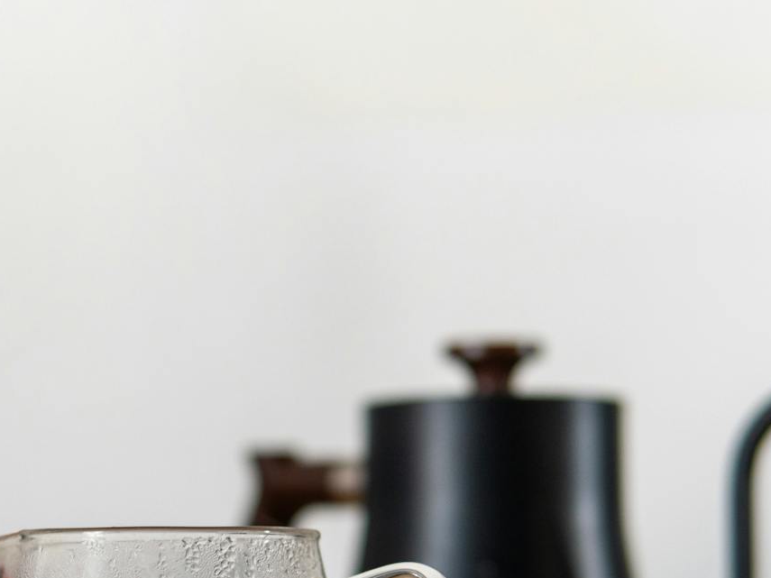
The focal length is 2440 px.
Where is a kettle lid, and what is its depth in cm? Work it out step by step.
Position in the image: (492, 362)
Endpoints: (448, 355), (540, 352)
Size in pixels = sqrt((540 - 448)^2 + (355 - 352)^2) = 92 px
Real size: about 3.0 cm
Depth = focal length * real size / size in pixels = 2440 * 3.0 / 92 = 79.6 cm
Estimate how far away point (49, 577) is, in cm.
60.6
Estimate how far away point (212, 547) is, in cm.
59.9
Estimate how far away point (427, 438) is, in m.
0.801
